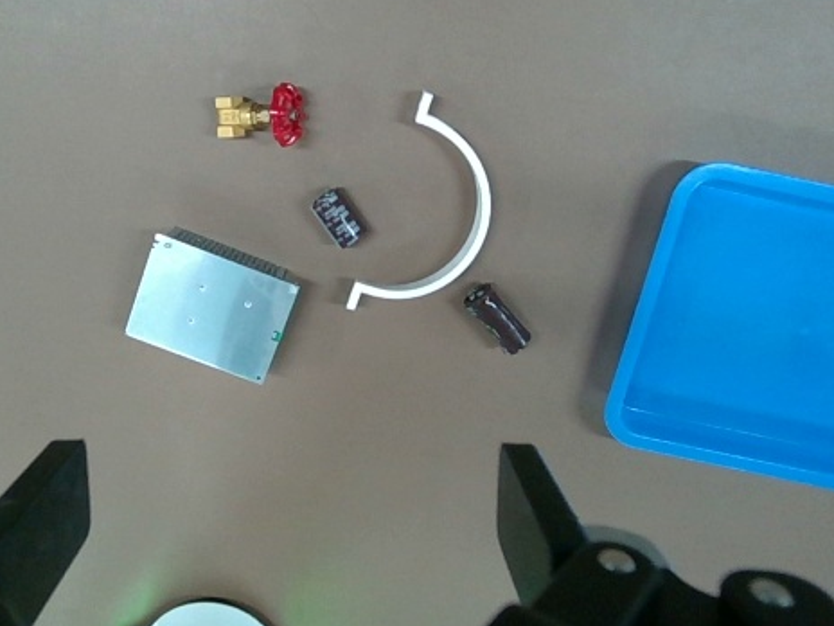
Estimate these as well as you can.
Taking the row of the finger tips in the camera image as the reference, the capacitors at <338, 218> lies above it.
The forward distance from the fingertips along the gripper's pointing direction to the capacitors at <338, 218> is 17.0 inches.
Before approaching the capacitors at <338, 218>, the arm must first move 0.5 inches to the right and 0.9 inches up.
